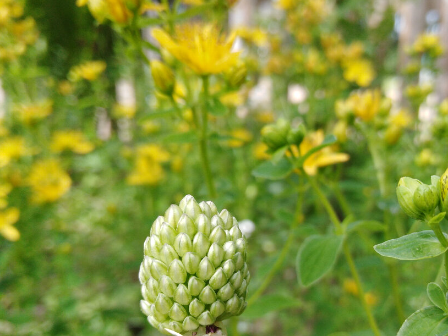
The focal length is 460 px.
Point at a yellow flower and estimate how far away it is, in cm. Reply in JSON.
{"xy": [199, 47], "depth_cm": 15.7}
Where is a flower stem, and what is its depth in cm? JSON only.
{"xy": [371, 319], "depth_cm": 13.1}
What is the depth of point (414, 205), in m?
0.092
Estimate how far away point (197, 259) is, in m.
0.089
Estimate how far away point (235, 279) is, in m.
0.090
